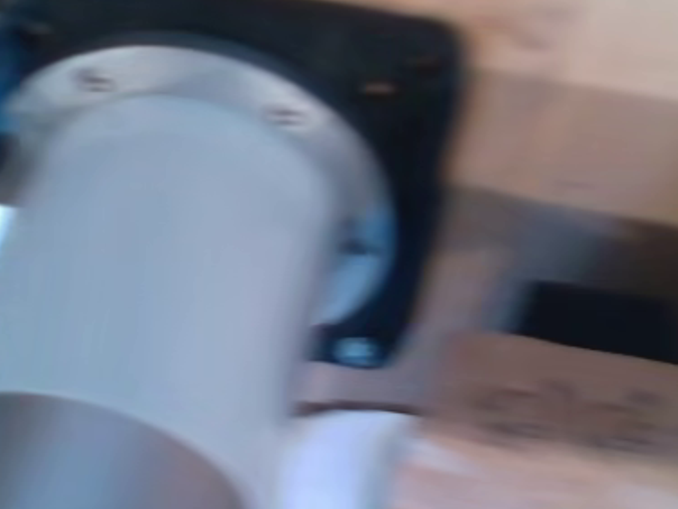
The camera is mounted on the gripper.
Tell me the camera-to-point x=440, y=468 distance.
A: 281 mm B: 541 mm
A
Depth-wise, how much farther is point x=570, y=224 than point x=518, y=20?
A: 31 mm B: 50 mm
B
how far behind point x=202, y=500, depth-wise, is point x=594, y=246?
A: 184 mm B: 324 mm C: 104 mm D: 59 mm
C
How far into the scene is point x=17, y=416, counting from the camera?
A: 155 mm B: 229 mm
B
